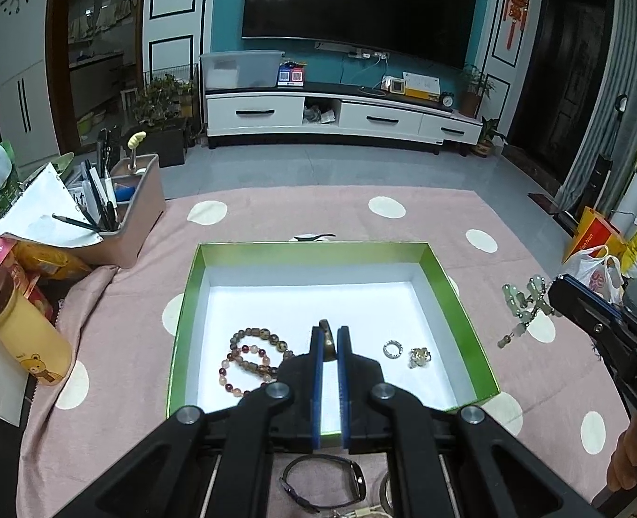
1. Compute the depth of the spot at (123, 53) in camera coordinates. Measure in cm. Roughly is fine.
219 cm
2. depth from camera for the spot at (547, 139)
Measure in cm. Roughly is fine.
204 cm
3. Which would the camera see as farther away: the spot at (226, 300) or the spot at (310, 218)?
The spot at (310, 218)
4. depth from camera for the spot at (200, 198)
Measure in cm. Roughly is fine.
48 cm
5. Could you work out the distance between the spot at (547, 139) and the spot at (280, 472), in cm? Roughly is fine.
329 cm
6. So how far away from us is the spot at (280, 472) in this picture, in cm? Roughly is fine.
20 cm
